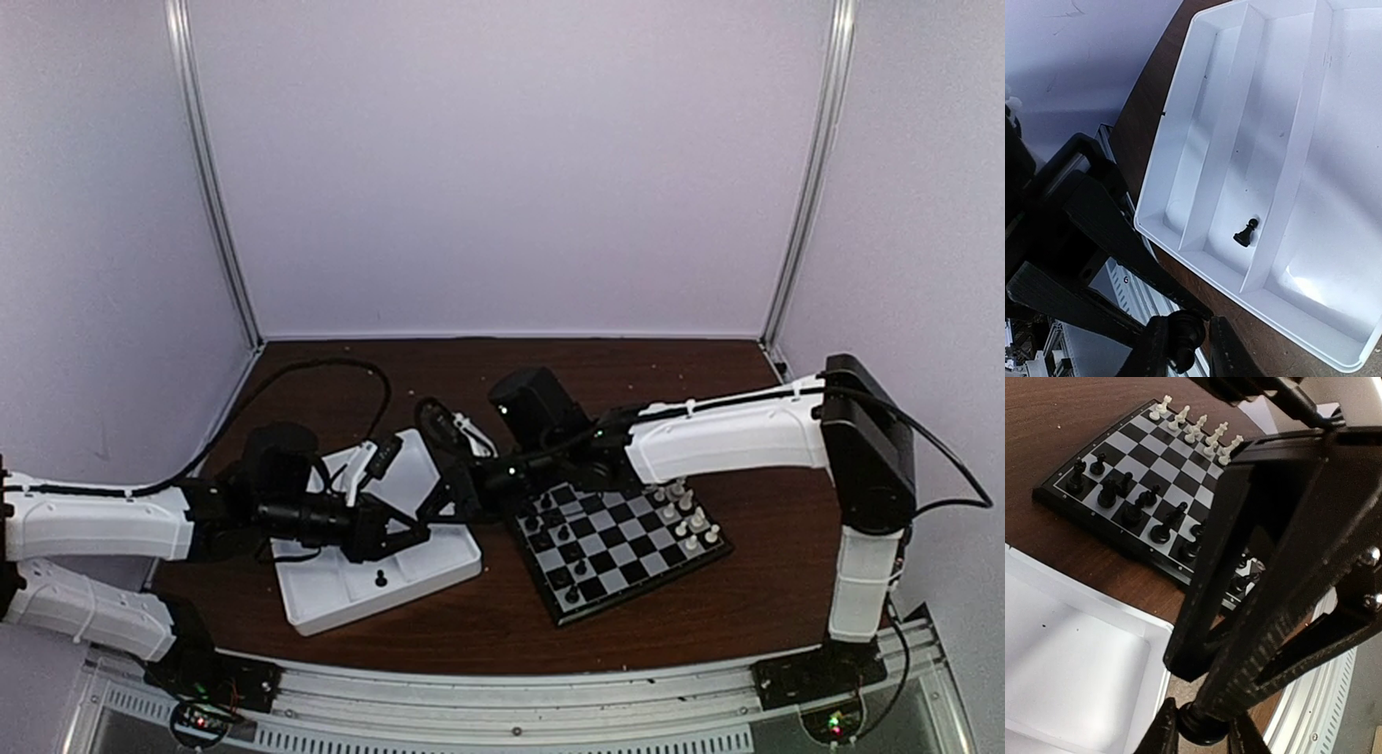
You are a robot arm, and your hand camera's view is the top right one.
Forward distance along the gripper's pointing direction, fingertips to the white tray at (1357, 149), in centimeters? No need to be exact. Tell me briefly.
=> Estimated 10 cm.
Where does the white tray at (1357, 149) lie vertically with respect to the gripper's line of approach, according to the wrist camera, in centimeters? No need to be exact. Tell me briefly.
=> Offset is 5 cm up.
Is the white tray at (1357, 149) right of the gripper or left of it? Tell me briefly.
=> Right for the white tray at (1357, 149).
